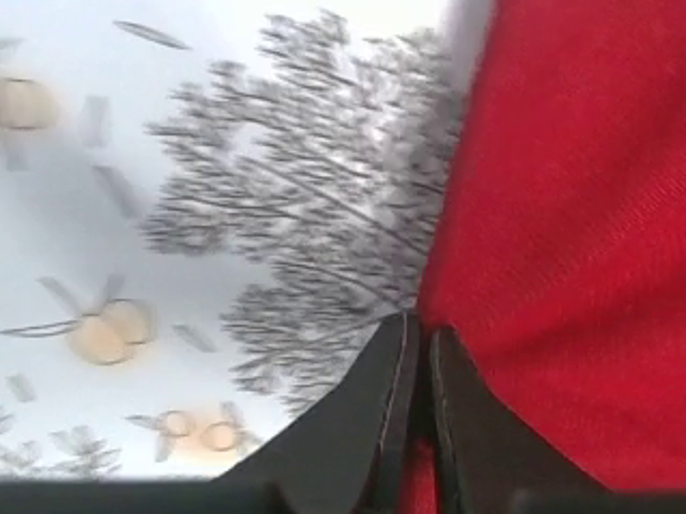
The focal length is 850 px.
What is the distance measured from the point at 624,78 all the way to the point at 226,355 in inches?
3.37

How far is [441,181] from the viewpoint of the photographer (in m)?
0.145

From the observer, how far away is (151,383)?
0.525 feet

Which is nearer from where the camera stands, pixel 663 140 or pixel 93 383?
pixel 663 140

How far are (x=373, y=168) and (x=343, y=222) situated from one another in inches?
0.44

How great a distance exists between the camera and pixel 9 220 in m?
0.143

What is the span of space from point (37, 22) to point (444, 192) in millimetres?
69

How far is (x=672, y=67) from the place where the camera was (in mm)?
134

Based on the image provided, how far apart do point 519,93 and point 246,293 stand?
2.32 inches

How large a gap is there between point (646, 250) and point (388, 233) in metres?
0.046

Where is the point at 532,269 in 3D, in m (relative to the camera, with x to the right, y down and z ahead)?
(0.034, 0.002, 0.147)

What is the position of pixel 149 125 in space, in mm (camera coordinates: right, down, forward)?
(-30, -21, 137)

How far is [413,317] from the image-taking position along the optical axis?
145 mm

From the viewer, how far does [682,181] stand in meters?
0.141

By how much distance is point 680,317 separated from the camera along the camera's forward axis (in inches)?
6.06

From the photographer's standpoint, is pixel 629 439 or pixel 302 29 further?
pixel 629 439

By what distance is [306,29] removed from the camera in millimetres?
131

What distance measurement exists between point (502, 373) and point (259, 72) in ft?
0.231

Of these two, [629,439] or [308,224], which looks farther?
[629,439]

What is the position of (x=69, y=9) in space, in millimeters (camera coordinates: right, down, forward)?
(-40, -37, 128)

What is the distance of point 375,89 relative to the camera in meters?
0.136
